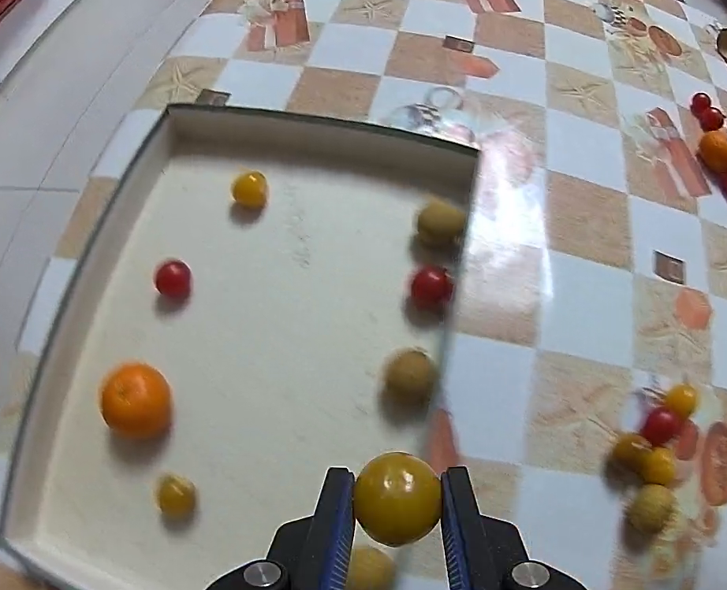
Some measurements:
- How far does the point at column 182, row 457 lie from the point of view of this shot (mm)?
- about 232 millimetres
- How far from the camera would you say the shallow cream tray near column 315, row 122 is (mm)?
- about 289 millimetres
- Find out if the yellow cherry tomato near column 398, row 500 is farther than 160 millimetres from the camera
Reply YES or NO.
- NO
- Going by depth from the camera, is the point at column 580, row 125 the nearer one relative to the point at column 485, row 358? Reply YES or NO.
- NO
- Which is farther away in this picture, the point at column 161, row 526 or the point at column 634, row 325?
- the point at column 634, row 325
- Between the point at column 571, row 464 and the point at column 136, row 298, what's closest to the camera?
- the point at column 571, row 464
